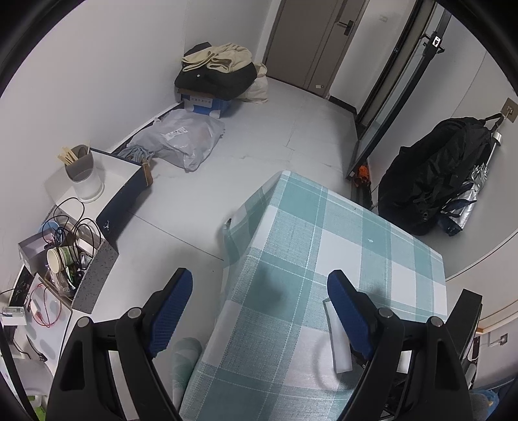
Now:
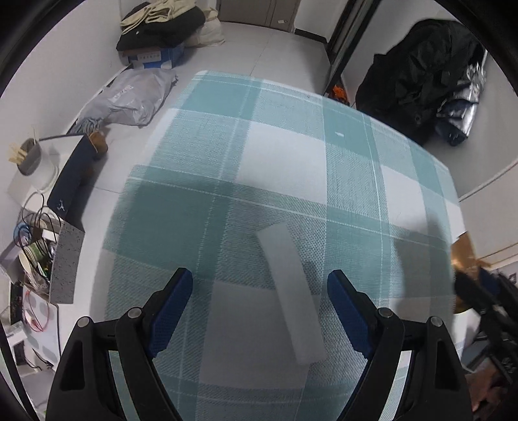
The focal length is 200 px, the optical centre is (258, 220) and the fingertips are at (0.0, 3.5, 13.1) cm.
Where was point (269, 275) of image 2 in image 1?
[328, 325]
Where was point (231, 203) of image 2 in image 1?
[312, 284]
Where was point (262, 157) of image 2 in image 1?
[328, 256]
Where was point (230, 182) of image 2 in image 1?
[312, 271]
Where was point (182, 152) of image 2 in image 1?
[283, 245]
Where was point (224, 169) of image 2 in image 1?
[309, 262]
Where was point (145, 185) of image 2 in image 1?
[261, 265]
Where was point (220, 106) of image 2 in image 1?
[303, 212]
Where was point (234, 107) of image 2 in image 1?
[312, 215]
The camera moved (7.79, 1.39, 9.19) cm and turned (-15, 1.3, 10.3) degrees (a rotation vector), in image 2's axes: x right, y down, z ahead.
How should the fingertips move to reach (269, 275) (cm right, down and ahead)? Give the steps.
Same point in image 1: (328, 325)
Lens distortion: too large to triangulate
Depth by eye ≈ 11.5 cm
Right of the camera = (x − centre x) × depth / focal length = (269 − 258) × 11.5 / 200 = 0.6 cm
Down from the camera = (y − centre y) × depth / focal length = (275 − 220) × 11.5 / 200 = 3.2 cm
From the fingertips = (right, down, depth) − fingertips = (0.6, 3.2, 11.5) − (0.0, 3.5, 13.1) = (0.6, -0.3, -1.6) cm
Between the fingers? yes
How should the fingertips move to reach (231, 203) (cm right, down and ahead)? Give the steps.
Same point in image 1: (312, 284)
Lens distortion: small
Corrected for the turn = (312, 284) rotated by (15, -1.3, -10.3) degrees = (311, 220)
Parallax in x = 311 − 231 = 80 px
Pixels from centre = 311 − 258 = 53 px
Depth = (focal length × move right − pixels from centre × move ahead) / parallax = (200 × 7.79 − 53 × 9.19) / 80 = (1558 − 487.07) / 80 = 1070.93 / 80 = 13.4 cm
Right of the camera = (x − centre x) × depth / focal length = (231 − 258) × 13.4 / 200 = -1.8 cm
Down from the camera = (y − centre y) × depth / focal length = (203 − 220) × 13.4 / 200 = -1.1 cm
From the fingertips = (right, down, depth) − fingertips = (-1.8, -1.1, 13.4) − (0.0, 3.5, 13.1) = (-1.8, -4.6, 0.3) cm
Between the fingers? no
